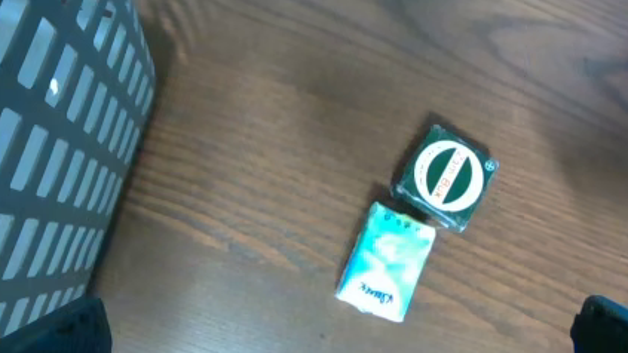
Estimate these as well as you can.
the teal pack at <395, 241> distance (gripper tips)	265mm.
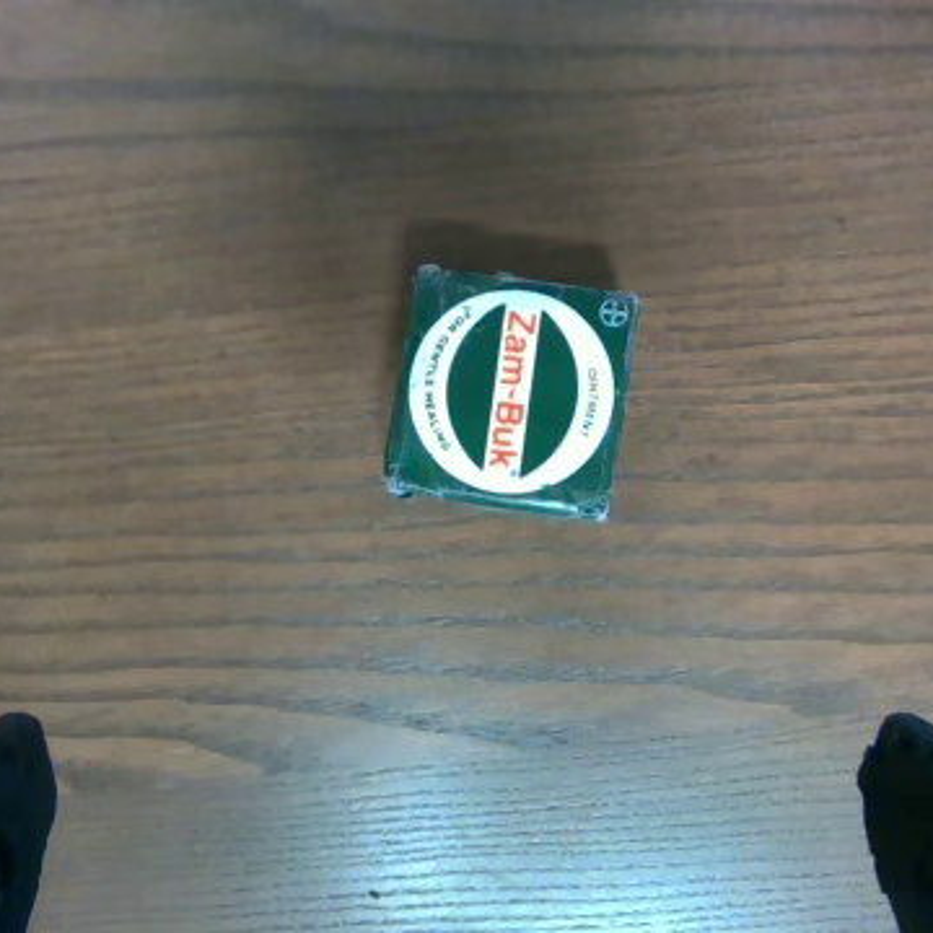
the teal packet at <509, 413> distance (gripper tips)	144mm.
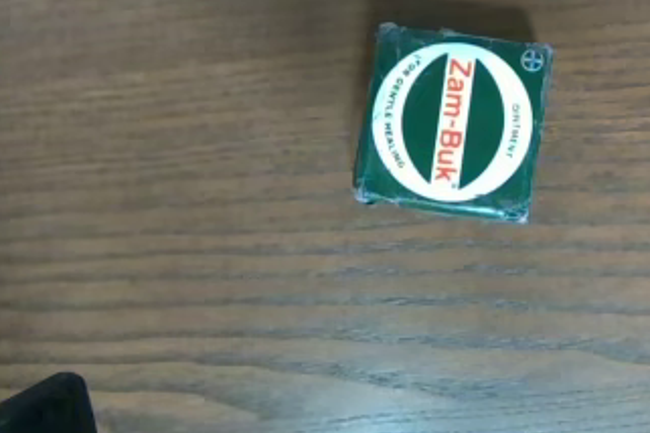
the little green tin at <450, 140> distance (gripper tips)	144mm.
